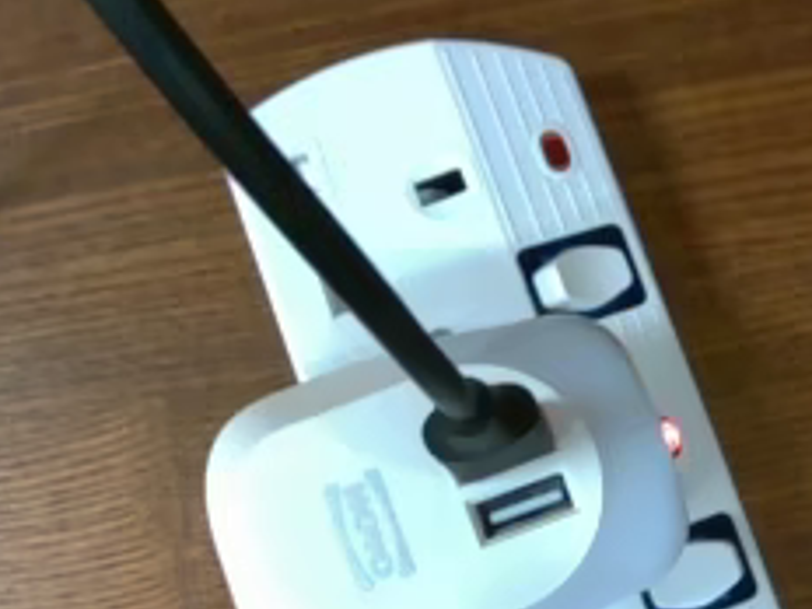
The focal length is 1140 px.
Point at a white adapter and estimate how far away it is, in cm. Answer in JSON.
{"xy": [407, 572], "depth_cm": 16.2}
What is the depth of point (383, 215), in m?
0.202
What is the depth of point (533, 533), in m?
0.159
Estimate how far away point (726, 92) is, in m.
0.221
